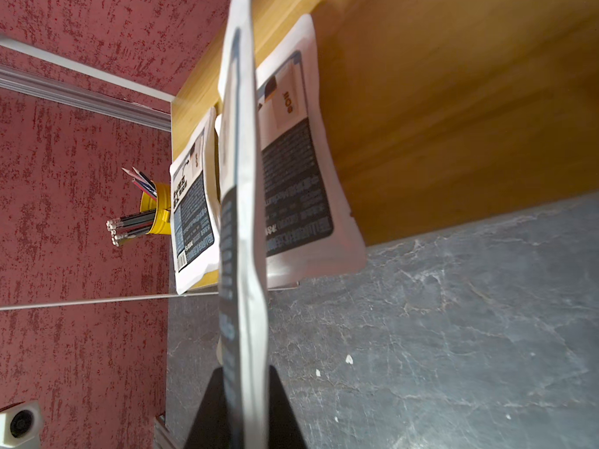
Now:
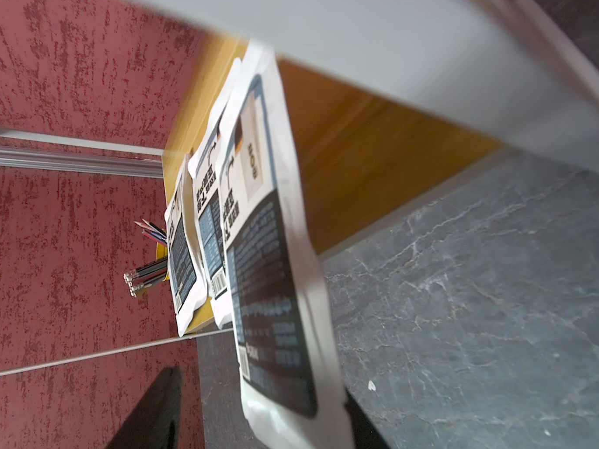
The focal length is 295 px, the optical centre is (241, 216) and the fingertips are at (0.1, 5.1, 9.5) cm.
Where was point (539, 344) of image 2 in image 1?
[518, 342]
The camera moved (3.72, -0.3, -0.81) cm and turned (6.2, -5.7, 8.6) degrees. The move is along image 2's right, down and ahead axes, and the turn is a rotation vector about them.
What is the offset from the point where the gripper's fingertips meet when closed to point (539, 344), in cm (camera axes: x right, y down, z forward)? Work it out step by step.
Match in image 1: (518, 342)
Lens distortion: small
Without the rotation = (518, 342) rotated by (-6.2, 5.7, -8.6) degrees = (618, 345)
Shift in x = 618 - 539 = 79 px
Pixels from centre = 618 - 241 = 377 px
Depth = (focal length * move right - pixels from centre * move ahead) / shift = (295 * 3.72 - 377 * (-0.81)) / 79 = (1097.4 - (-305.37)) / 79 = 1402.77 / 79 = 17.8 cm
Right of the camera ≈ 18.1 cm
Down from the camera ≈ 7.2 cm
Offset = (right, down, depth) - fingertips = (18.1, 7.2, 17.8) - (0.1, 5.1, 9.5) = (18.0, 2.1, 8.3) cm
Between the fingers? no
